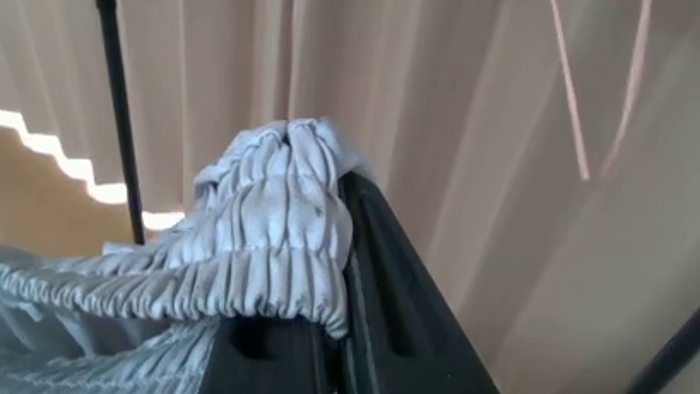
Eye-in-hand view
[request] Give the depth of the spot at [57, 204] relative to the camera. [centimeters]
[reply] 126.8 centimeters
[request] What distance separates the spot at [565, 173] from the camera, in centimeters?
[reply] 80.1 centimeters
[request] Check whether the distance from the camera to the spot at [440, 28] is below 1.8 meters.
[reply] yes
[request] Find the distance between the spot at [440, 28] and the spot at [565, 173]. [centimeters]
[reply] 26.5 centimeters
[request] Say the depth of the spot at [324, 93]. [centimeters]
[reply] 85.4 centimeters
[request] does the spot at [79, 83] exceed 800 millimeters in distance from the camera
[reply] yes
